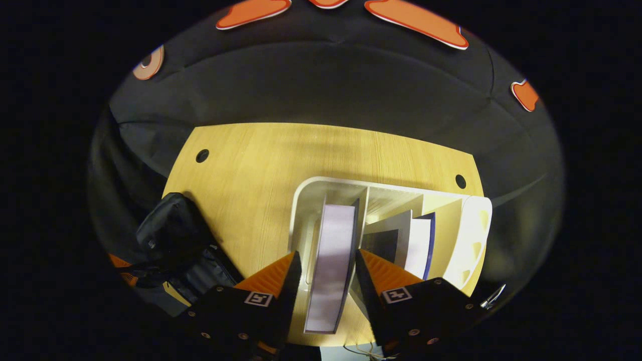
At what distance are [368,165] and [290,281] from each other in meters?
0.352

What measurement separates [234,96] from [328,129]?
0.906 ft

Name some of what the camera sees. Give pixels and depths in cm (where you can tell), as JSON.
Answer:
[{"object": "wooden table", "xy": [261, 160], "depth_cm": 39.9}, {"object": "schoolbag", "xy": [173, 238]}, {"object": "bookshelf", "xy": [306, 200], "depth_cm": 22.0}]

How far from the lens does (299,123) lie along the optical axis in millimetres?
444

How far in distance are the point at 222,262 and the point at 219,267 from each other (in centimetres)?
1.9

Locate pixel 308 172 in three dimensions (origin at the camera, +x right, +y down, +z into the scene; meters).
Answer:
(-0.034, -0.033, 0.383)

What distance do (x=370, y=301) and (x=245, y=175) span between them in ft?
1.326

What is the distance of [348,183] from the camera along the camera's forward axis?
0.180 meters

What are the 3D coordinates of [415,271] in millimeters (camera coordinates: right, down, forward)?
(82, 86, 104)

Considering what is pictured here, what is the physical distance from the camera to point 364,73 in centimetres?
20.1

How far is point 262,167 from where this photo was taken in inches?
15.40

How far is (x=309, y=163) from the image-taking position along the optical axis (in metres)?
0.393

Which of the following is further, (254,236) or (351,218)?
(254,236)

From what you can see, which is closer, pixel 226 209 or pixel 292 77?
pixel 292 77

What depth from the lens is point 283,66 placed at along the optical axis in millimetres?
200

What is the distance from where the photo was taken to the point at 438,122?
281 mm

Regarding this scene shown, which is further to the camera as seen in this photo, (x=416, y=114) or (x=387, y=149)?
(x=387, y=149)

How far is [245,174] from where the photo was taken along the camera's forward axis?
38.5cm
